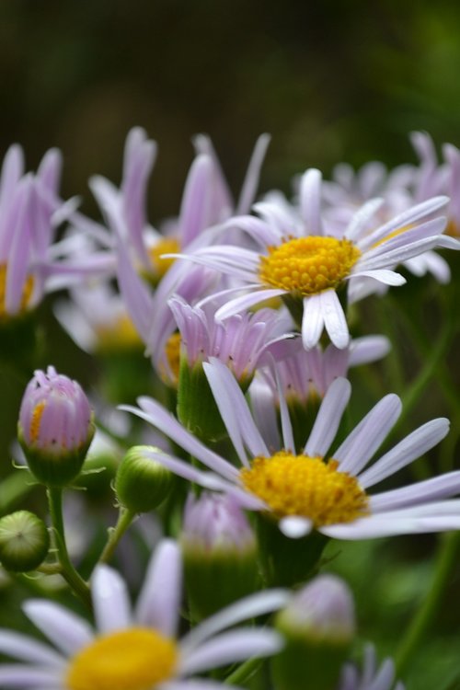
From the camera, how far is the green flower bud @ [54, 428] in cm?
13 centimetres
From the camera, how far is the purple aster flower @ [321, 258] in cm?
14 centimetres
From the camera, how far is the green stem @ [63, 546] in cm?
13 centimetres
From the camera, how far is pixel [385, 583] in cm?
18 centimetres
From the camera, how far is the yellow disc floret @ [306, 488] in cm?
12 centimetres
